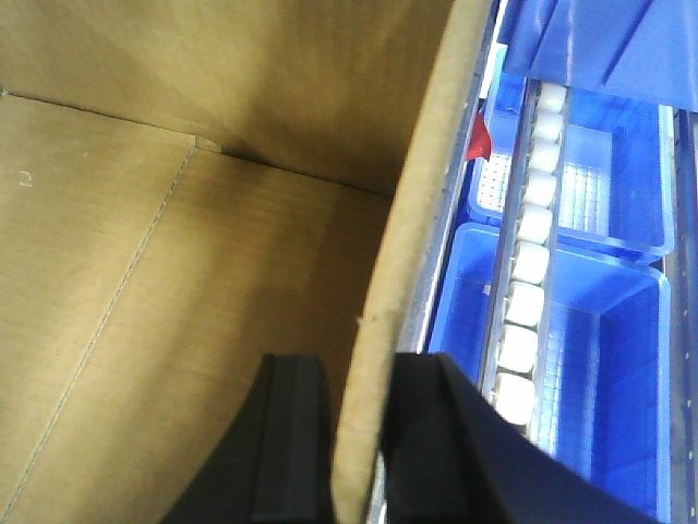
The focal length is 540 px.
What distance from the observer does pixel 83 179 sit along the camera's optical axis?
32.1 cm

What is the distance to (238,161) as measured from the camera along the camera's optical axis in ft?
1.086

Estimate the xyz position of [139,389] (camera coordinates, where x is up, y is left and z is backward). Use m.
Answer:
(-0.072, 0.104, -0.272)

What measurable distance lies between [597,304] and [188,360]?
0.840 meters

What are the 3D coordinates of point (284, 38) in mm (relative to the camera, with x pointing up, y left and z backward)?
(88, 27, -232)

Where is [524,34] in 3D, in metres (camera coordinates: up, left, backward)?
(0.187, -0.157, -0.484)

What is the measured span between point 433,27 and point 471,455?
0.170 m

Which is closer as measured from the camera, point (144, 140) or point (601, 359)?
point (144, 140)

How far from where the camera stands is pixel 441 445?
0.280 ft

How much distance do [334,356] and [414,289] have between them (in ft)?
0.598

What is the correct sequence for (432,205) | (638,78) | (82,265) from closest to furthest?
(432,205) → (82,265) → (638,78)

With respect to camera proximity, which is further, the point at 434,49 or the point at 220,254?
the point at 220,254

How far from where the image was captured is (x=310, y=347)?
279 millimetres

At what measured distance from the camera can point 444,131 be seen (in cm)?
11.3

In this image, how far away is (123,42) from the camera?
265mm

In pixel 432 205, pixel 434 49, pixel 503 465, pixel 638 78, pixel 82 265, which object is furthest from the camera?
pixel 638 78

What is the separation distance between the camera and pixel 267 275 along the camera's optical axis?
299 mm

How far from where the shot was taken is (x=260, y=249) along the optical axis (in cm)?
30.7

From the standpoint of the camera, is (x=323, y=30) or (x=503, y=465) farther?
(x=323, y=30)

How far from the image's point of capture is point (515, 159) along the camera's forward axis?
1.624ft

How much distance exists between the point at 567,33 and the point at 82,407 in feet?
1.523

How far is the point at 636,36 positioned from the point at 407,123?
1.032 feet

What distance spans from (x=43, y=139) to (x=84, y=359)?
0.144 metres
